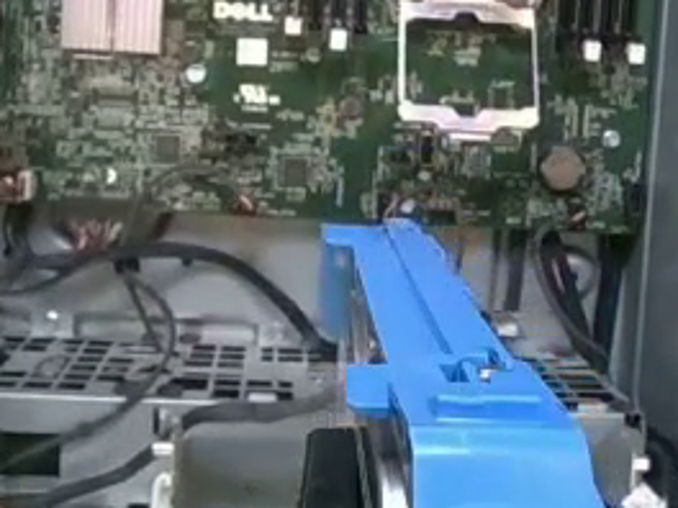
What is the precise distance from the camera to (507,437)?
0.114 meters

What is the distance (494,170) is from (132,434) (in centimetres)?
20.5

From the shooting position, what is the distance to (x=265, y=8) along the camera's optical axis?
0.461 meters

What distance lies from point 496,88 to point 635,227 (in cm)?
9.6

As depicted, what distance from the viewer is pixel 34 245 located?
48.1 cm

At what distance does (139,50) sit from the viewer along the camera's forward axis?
45.4 centimetres

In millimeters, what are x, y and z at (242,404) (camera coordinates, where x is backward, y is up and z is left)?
(-407, -58, 38)

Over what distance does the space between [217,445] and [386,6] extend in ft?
0.694

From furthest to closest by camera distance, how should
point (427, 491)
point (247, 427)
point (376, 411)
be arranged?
point (247, 427), point (376, 411), point (427, 491)

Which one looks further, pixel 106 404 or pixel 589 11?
pixel 589 11

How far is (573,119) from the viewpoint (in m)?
0.480

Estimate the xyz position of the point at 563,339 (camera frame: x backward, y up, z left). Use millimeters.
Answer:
(-518, -43, -113)

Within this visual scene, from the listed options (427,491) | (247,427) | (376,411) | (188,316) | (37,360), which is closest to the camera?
(427,491)

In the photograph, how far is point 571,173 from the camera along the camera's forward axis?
48.0 cm

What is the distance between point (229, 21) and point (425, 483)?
0.380 m

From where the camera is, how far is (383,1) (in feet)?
1.515

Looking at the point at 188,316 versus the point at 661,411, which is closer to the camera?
the point at 661,411

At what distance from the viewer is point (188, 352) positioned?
0.473m

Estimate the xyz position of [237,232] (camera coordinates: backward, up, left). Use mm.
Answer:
(-488, 11, 48)

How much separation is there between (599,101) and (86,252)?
25.2 cm

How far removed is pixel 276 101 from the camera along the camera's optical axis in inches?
18.47

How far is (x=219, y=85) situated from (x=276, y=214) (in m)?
0.066
